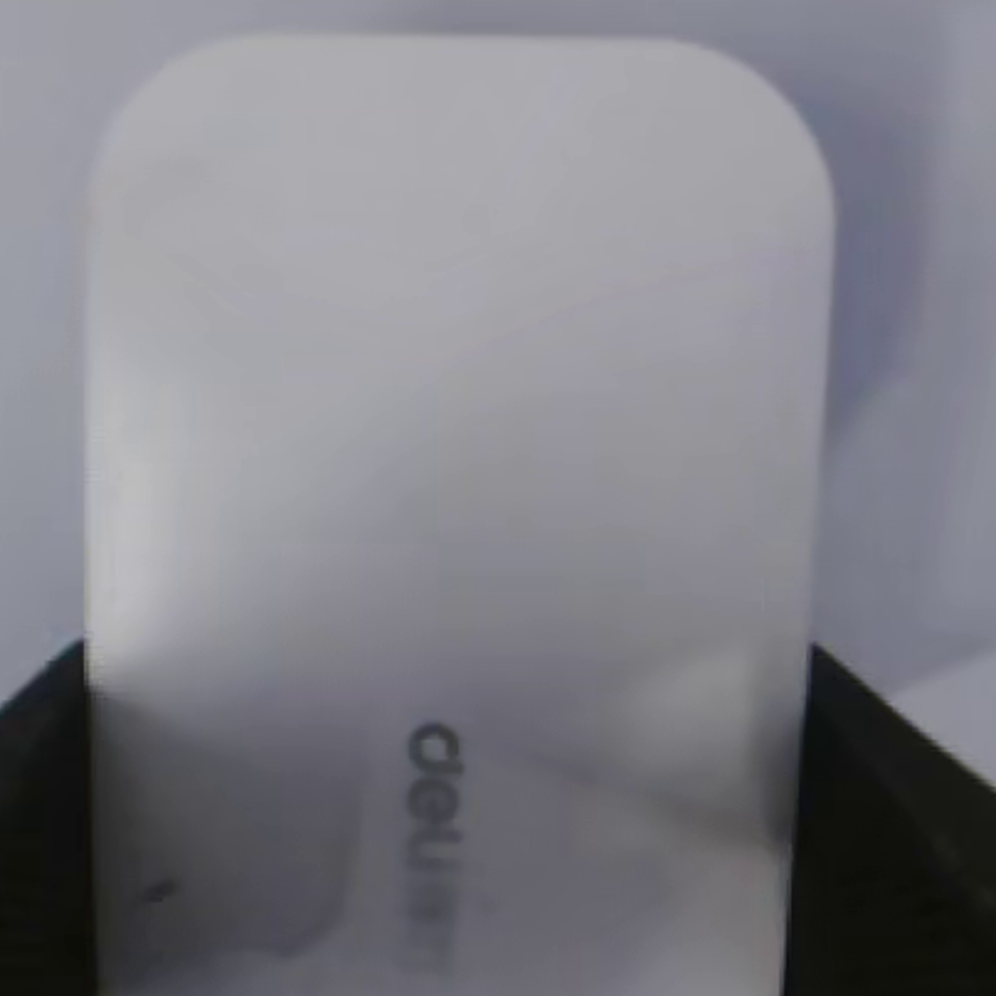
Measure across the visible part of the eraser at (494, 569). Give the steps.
Real span ≈ 5.8 cm
Edge pixels: (88, 563), (810, 574)
Apparent span = sqrt((810 - 88)^2 + (574 - 563)^2) = 722 px
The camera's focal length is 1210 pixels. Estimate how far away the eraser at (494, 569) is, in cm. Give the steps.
Depth = focal length * real span / apparent span = 1210 * 5.8 / 722 = 9.7 cm
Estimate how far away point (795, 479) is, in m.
0.097
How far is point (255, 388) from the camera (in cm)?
9.6
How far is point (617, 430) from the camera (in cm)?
9.6
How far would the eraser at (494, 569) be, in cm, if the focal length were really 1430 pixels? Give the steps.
Depth = focal length * real span / apparent span = 1430 * 5.8 / 722 = 11.5 cm
